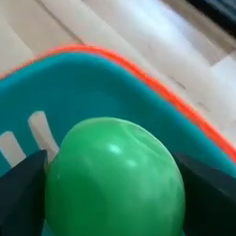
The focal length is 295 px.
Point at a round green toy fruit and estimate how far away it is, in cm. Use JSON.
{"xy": [114, 195], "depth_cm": 7.8}
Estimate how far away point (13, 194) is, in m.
0.073
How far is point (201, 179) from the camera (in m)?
0.080
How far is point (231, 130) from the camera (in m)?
0.258
